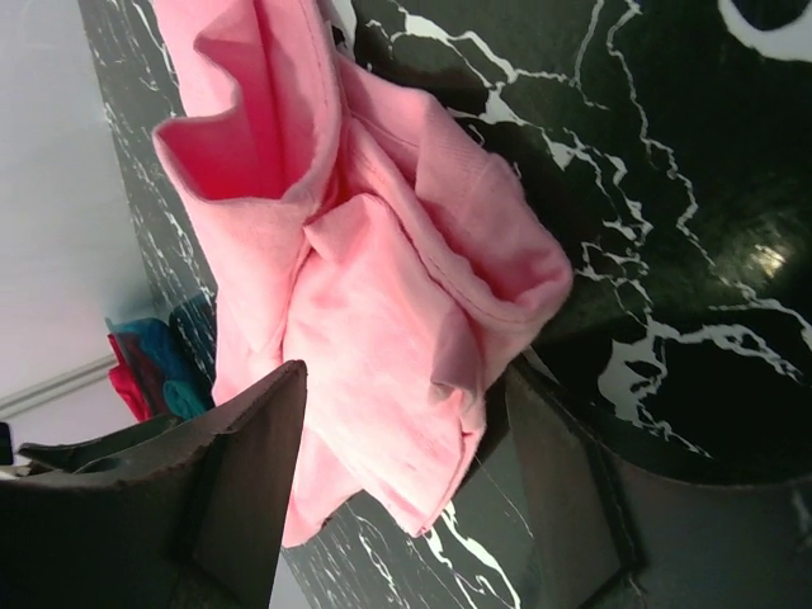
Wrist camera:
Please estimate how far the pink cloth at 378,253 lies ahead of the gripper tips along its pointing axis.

2.8 centimeters.

